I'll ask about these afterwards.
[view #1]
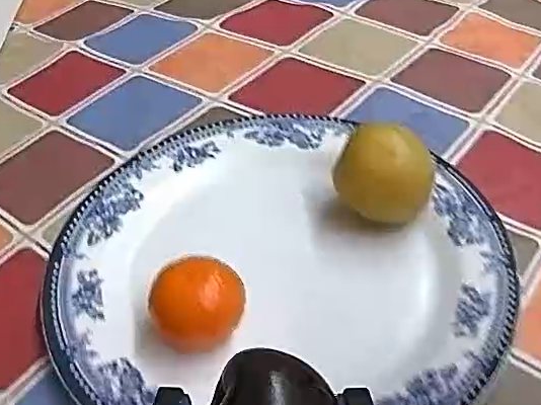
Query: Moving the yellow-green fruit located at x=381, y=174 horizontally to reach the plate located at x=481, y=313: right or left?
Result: Right
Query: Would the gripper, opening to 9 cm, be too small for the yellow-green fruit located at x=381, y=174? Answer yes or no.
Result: No
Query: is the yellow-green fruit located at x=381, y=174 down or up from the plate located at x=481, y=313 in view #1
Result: Up
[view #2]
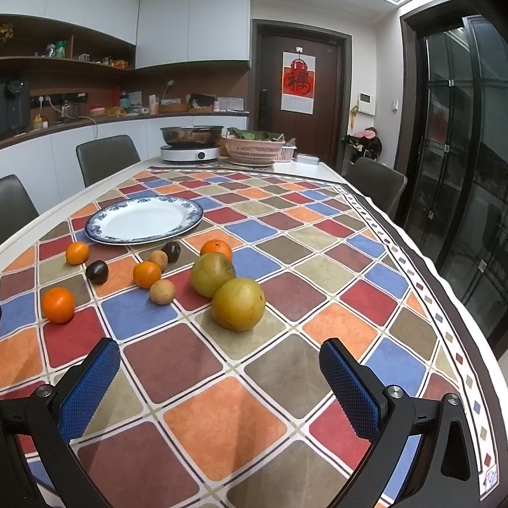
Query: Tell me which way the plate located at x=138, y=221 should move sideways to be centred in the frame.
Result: Right
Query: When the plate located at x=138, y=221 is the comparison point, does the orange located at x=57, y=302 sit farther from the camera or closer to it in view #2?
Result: Closer
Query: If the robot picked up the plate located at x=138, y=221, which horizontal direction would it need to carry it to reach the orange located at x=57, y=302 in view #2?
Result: Left
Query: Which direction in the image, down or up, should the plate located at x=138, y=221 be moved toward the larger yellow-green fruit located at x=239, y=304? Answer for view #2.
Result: Down
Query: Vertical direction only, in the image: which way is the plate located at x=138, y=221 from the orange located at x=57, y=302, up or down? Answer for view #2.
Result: Up
